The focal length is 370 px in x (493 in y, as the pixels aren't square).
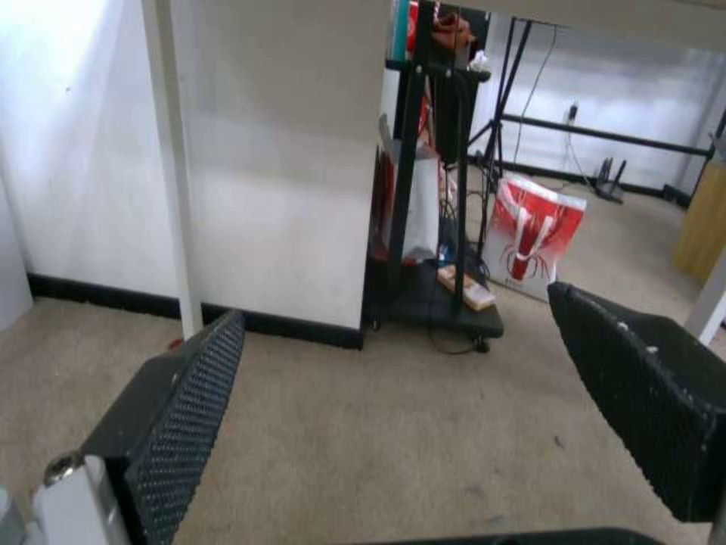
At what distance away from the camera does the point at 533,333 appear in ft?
3.914

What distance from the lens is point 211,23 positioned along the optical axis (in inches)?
29.37

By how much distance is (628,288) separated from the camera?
1.564 m

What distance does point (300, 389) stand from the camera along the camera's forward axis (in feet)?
2.880

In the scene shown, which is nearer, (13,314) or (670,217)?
(13,314)

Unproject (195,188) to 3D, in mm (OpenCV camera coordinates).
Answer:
(-402, -168, 872)

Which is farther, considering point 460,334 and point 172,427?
point 460,334

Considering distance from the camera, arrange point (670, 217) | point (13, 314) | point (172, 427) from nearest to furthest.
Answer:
point (172, 427) < point (13, 314) < point (670, 217)

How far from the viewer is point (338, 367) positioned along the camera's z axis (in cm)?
95.2

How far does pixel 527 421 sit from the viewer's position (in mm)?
903

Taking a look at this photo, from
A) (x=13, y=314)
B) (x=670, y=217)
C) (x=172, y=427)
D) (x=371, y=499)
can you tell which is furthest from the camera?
(x=670, y=217)

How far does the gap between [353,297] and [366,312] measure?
88 millimetres

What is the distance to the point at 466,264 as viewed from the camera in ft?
4.175

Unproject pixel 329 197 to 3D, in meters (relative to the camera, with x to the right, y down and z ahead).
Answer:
(-0.082, -0.148, 0.868)

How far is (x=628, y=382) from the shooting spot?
3.20 inches

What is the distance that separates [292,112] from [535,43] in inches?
95.30

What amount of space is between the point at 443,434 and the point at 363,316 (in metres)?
0.330

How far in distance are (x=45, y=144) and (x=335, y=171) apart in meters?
0.685

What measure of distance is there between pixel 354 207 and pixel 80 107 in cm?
64.2

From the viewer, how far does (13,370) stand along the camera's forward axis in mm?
809

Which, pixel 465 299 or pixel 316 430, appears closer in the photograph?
pixel 316 430

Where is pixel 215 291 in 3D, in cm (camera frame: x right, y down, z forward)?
(-39.2, 2.0, 97.1)

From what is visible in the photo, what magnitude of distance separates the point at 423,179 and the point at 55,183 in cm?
94.6
